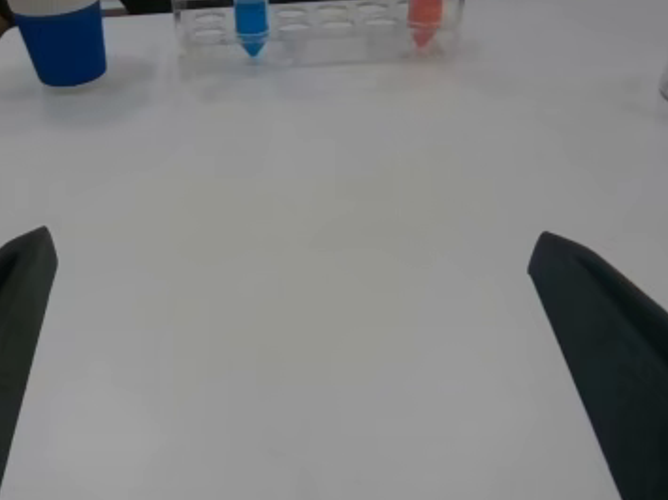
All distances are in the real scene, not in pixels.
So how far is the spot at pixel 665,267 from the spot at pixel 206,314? It comes to 24.4 cm.
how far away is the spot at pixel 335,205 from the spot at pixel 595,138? Roughly 19.8 cm in a straight line.
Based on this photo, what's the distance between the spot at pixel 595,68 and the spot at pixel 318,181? Just about 28.3 cm.
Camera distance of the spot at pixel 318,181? Depth: 40.0 cm.
